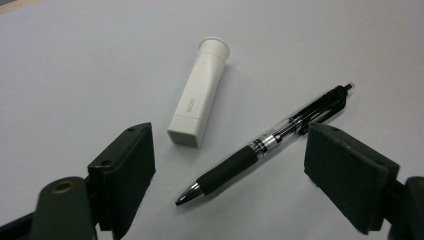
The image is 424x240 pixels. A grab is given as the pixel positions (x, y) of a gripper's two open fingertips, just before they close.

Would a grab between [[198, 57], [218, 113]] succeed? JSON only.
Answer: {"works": false, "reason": "finger_hits_object"}

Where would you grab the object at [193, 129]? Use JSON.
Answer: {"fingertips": [[176, 91], [231, 97]]}

